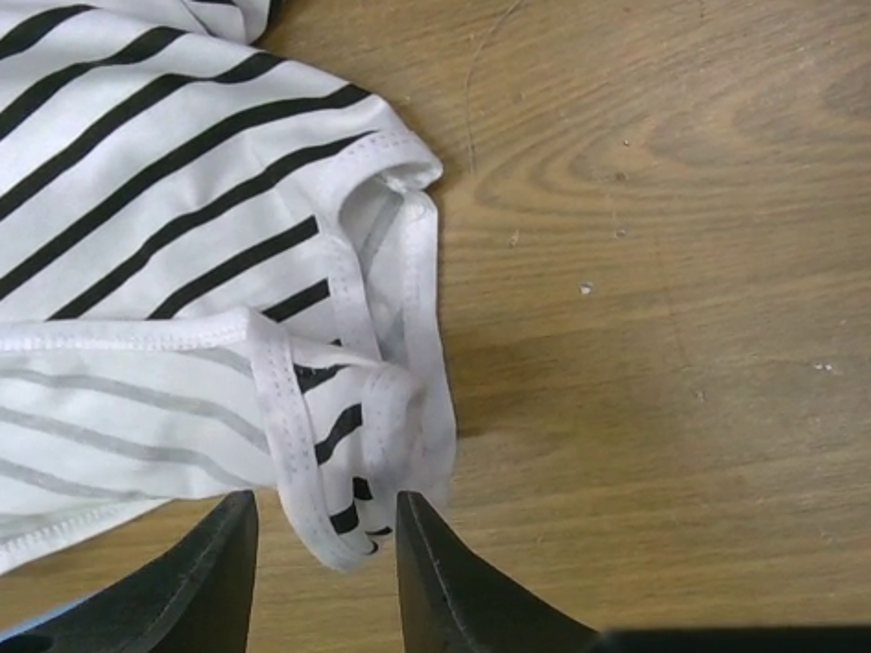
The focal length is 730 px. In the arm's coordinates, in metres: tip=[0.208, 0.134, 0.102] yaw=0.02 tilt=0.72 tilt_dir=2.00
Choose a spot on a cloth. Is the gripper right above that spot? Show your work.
Cloth: at (96, 255)
Spot straight below the gripper: (350, 488)
Offset right in the picture ≈ -0.101 m
Offset up in the picture ≈ 0.052 m
Picture right, in the arm's axes = (cos(yaw), sin(yaw)) = (cos(0.02), sin(0.02)) = (1.000, 0.020)
Picture up, in the arm's axes = (-sin(yaw), cos(yaw)) = (-0.020, 1.000)
Move = offset right × picture right + offset up × picture up = -0.101 × (1.000, 0.020) + 0.052 × (-0.020, 1.000) = (-0.102, 0.050) m
New position = tip + move = (0.208, 0.134) + (-0.102, 0.050) = (0.106, 0.184) m
Length of the move = √((-0.102)² + 0.050²) = 0.114 m
Lined up (within 0.02 m)? 0.114 ≥ 0.02, so no
